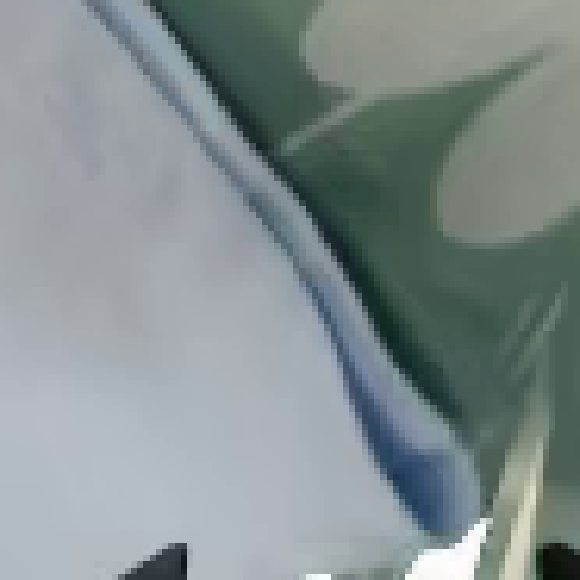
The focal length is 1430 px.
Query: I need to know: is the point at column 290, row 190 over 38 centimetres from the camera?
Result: no
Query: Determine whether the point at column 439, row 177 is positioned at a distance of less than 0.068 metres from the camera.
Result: no
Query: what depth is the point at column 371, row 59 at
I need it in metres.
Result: 0.157 metres
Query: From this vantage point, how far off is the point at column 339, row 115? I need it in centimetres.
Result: 16.3 centimetres
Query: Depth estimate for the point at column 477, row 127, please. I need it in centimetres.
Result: 15.6 centimetres
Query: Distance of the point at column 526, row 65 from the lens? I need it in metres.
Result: 0.148 metres
